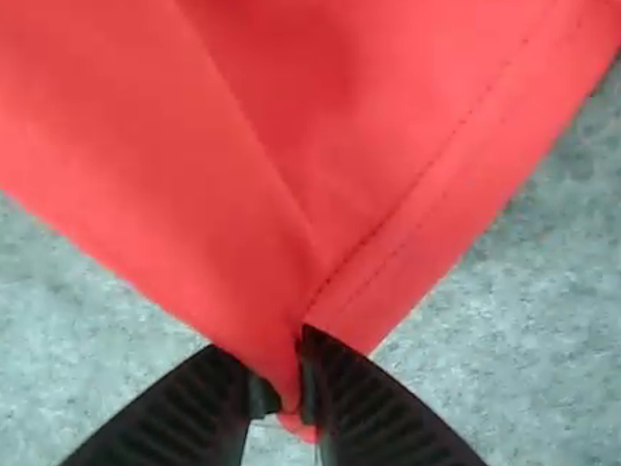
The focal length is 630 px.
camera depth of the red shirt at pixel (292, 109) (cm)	15
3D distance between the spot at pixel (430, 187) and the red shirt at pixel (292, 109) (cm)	4
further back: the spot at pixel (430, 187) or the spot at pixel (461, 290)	spot at pixel (461, 290)
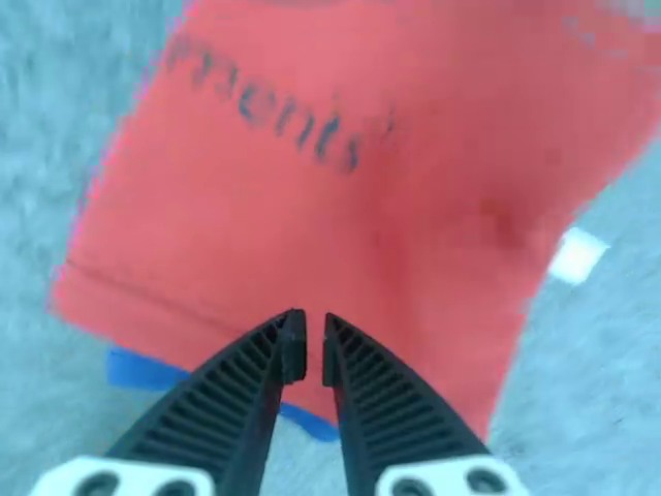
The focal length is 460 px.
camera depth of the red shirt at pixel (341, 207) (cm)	23
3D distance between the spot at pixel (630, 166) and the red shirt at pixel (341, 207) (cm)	16
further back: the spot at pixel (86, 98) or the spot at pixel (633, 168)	spot at pixel (633, 168)
